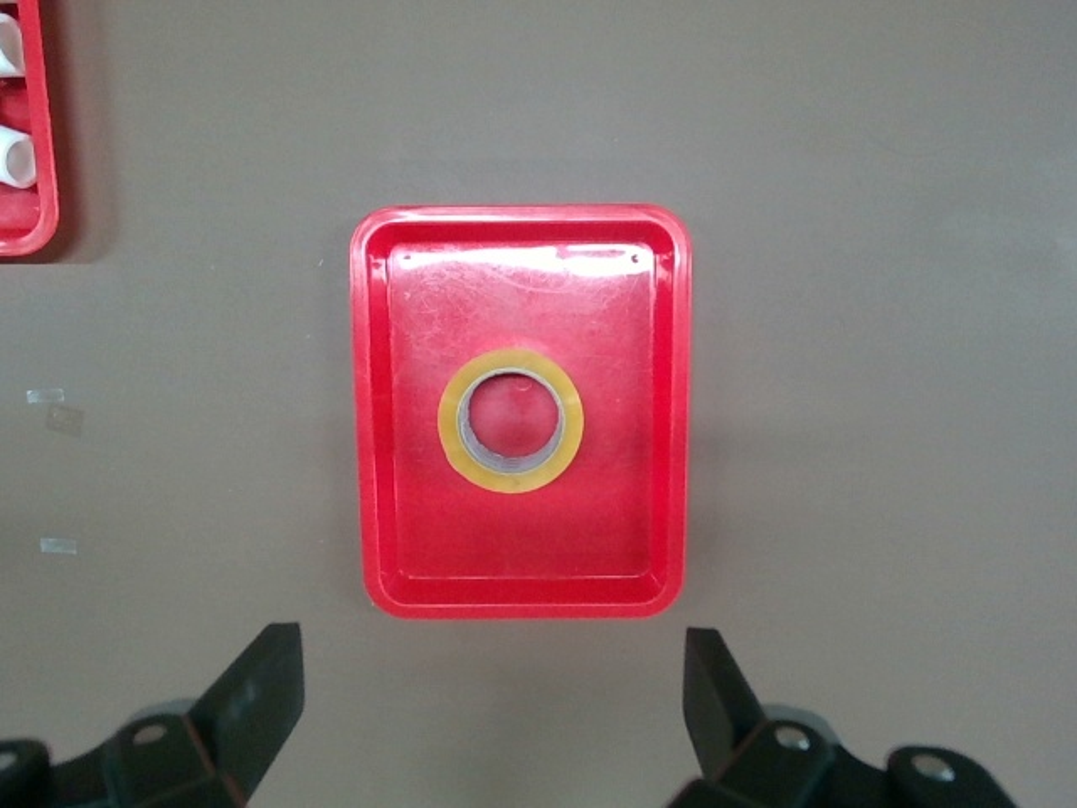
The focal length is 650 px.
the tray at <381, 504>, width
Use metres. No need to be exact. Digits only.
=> 0.27
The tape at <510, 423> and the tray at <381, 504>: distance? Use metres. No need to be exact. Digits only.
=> 0.13
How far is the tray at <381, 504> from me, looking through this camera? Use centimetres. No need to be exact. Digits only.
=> 54
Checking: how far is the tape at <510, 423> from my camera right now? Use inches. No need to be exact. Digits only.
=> 22
